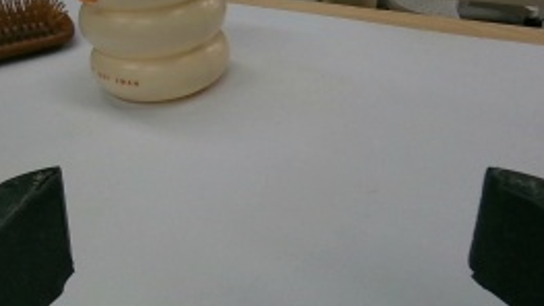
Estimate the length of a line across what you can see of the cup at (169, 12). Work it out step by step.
Physical size ≈ 9.8 cm
Edge pixels: (80, 22), (226, 6)
Size in the image = √((226 - 80)² + (22 - 6)²) = 147 px
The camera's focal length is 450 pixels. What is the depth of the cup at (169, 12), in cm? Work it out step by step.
Depth = focal length × physical size / size in the image = 450 × 9.8 / 147 = 30.0 cm
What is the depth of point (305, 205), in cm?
22.2
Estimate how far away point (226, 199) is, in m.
0.23
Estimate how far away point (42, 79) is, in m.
0.37
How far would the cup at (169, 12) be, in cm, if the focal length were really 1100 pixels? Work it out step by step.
Depth = focal length × physical size / size in the image = 1100 × 9.8 / 147 = 73.3 cm
